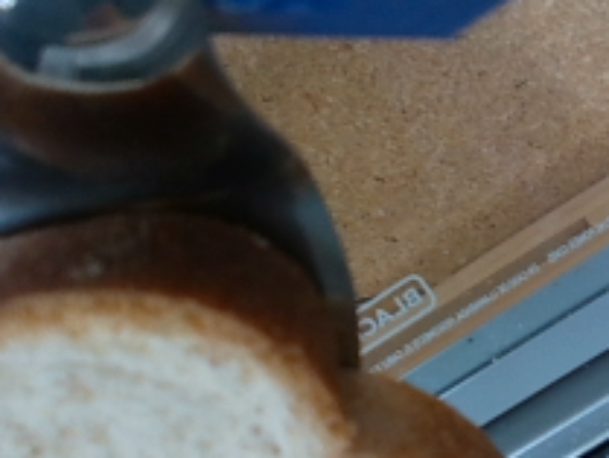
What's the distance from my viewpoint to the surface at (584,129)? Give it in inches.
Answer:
Looks like 11.0 inches.
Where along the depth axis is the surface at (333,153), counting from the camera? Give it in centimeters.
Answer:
Approximately 27.7 centimeters.
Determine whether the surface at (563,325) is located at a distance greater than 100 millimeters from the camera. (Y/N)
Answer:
Y.
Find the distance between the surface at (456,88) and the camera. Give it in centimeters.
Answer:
27.2 centimeters, roughly.
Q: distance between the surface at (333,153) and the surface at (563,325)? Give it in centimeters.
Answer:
I'd say 9.1 centimeters.
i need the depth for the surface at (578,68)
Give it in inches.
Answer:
Depth: 10.7 inches.
